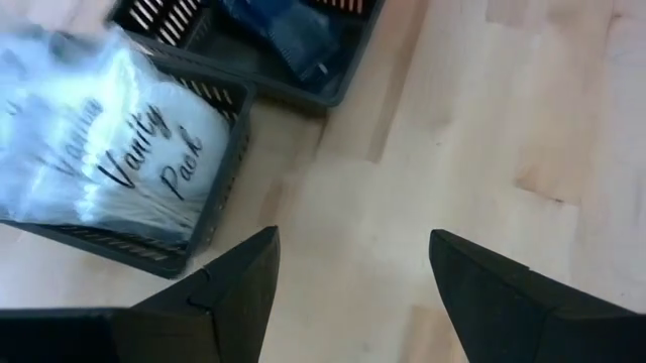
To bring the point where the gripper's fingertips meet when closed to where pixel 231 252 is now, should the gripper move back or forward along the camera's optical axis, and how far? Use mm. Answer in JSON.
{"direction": "back", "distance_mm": 24}

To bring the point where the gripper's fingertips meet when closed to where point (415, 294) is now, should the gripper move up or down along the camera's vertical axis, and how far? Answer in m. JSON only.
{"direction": "down", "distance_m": 0.049}

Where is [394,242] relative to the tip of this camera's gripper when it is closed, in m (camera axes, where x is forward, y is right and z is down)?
(0.100, 0.034, 0.018)

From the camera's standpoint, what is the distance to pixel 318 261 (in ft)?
0.69

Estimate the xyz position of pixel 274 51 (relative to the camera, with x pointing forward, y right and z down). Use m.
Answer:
(0.244, -0.039, -0.100)

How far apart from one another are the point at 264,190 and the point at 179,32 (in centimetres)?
13.8

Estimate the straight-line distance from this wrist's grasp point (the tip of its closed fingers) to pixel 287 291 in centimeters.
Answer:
11.3

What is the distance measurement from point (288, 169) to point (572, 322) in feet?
0.61

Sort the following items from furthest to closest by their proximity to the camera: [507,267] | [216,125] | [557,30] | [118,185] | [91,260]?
[557,30]
[91,260]
[216,125]
[118,185]
[507,267]

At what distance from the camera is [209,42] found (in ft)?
0.82

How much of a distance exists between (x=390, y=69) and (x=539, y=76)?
10.8 centimetres

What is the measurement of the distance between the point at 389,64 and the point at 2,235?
296 millimetres

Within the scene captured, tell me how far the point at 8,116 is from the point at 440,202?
0.815ft

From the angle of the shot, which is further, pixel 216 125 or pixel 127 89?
pixel 216 125

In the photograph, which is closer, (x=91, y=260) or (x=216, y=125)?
(x=216, y=125)

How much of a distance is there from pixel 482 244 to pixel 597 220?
7.6 cm

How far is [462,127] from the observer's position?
22.7 centimetres

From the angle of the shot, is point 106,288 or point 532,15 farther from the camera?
point 532,15

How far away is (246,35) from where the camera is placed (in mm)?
248

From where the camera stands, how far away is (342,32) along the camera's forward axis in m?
0.24

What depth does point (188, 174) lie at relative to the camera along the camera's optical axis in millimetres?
178

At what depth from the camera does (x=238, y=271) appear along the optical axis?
0.242 feet

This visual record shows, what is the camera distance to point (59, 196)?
0.517ft

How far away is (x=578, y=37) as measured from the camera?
9.47 inches

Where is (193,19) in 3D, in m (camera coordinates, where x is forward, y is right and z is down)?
(0.250, -0.102, -0.127)

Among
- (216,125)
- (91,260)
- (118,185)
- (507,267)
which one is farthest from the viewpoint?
(91,260)

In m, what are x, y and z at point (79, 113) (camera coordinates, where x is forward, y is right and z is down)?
(0.169, -0.129, -0.037)
